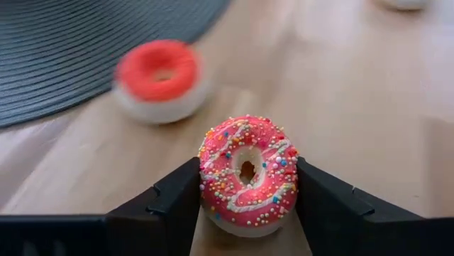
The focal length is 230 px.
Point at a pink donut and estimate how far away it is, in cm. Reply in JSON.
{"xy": [248, 208], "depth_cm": 8.8}
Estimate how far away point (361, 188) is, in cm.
11.8
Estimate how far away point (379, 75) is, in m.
0.158
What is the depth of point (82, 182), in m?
0.116
